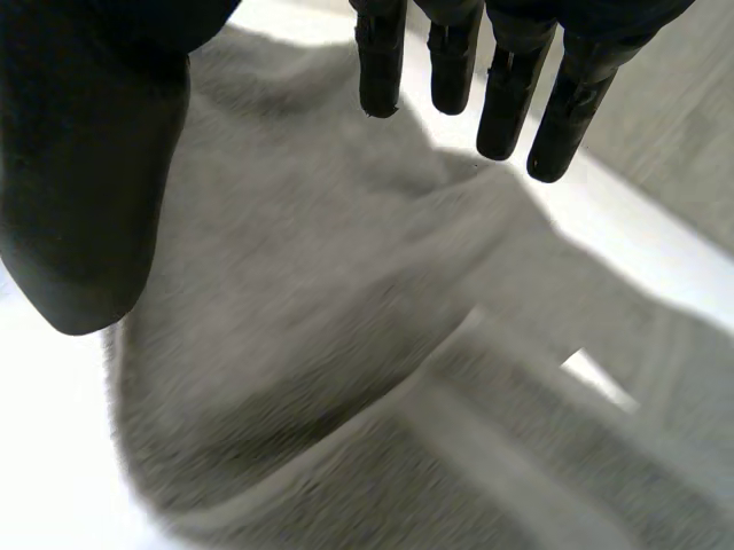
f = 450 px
From where the camera stands, is point (485, 54) or point (467, 150) closer?
Point (467, 150)
How far away does point (711, 171) sit from the point where this was shot?
Approx. 574 mm
Which sits further from the lens, point (642, 293) or point (684, 116)?
Point (684, 116)
Between point (485, 54) and point (711, 171), what's the distance?
Approx. 410 mm
what's the real distance point (642, 293) to point (613, 175)
Approx. 250 mm
I'd like to know the distance between point (467, 150) and point (640, 214).
Approx. 245 mm
